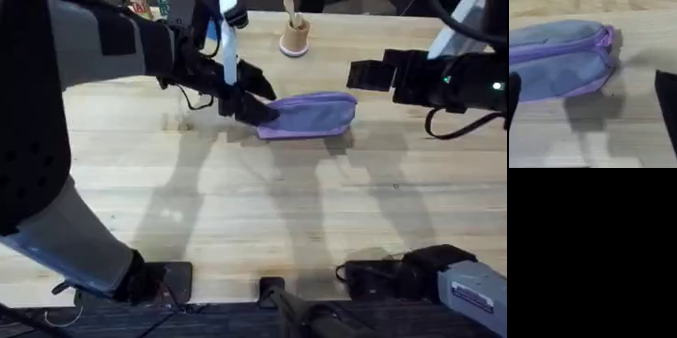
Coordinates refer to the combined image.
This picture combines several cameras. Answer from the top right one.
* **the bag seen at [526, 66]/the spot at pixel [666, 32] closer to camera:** the bag seen at [526, 66]
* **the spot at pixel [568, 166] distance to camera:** 370 millimetres
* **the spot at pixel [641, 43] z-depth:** 360 millimetres
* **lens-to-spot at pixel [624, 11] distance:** 362 millimetres
